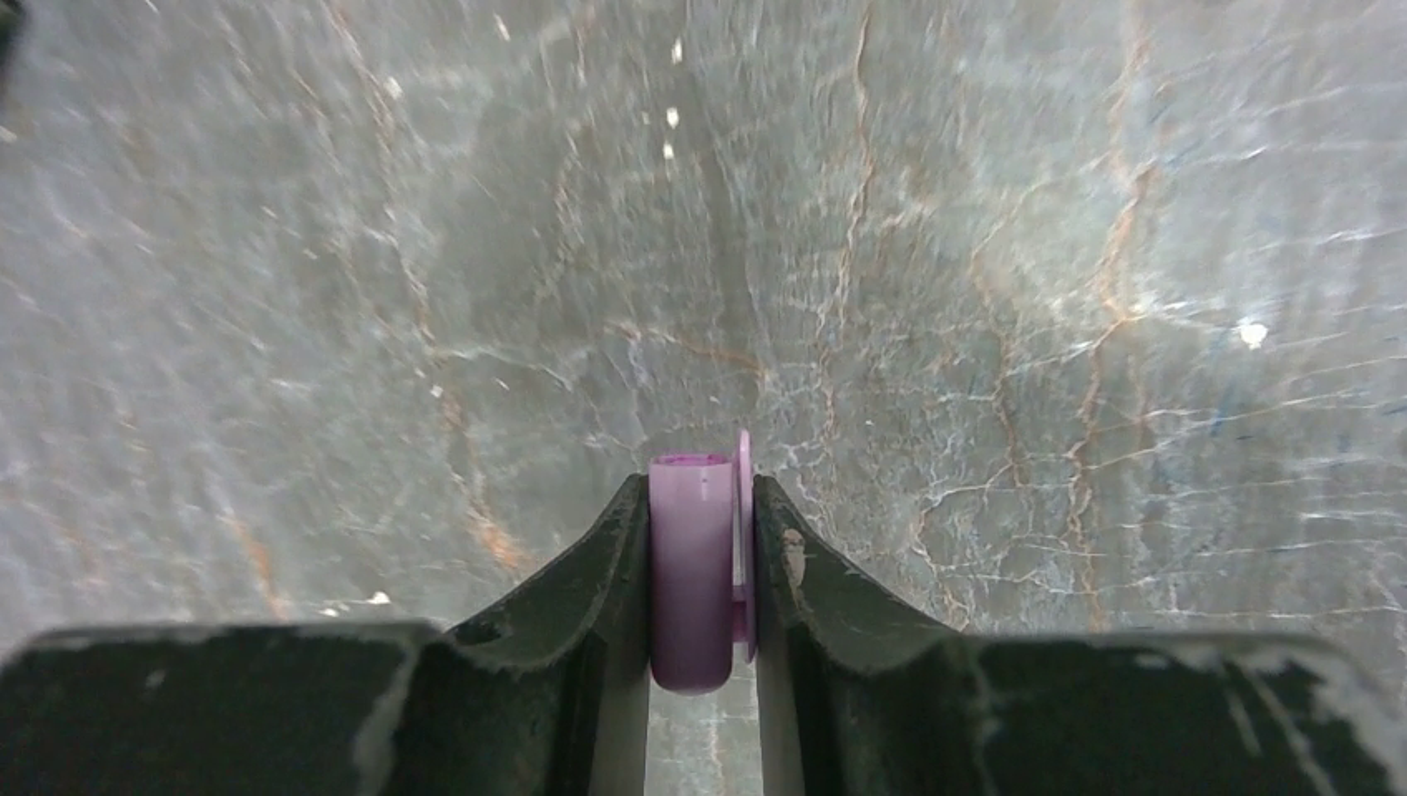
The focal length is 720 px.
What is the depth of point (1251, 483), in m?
0.158
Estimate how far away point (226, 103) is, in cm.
18.9
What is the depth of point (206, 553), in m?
0.255
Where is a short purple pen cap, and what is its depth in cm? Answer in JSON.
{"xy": [692, 572], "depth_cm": 12.0}
